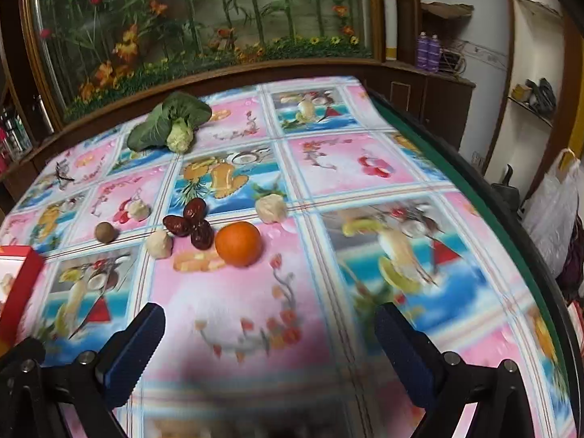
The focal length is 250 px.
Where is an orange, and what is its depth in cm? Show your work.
Position in the image: (238, 240)
Edge pixels: (217, 252), (261, 237)
Size in the image = sqrt((261 - 217)**2 + (252 - 237)**2) = 46 px
Real size ~ 3.2 cm
Distance from the camera = focal length * real size / size in the image = 250 * 3.2 / 46 = 17.4 cm
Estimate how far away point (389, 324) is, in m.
0.087
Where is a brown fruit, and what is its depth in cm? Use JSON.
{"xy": [196, 208], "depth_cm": 20.8}
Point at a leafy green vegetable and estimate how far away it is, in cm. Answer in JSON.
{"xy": [171, 122], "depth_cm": 29.9}
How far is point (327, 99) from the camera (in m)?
0.362
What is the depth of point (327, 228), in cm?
19.4
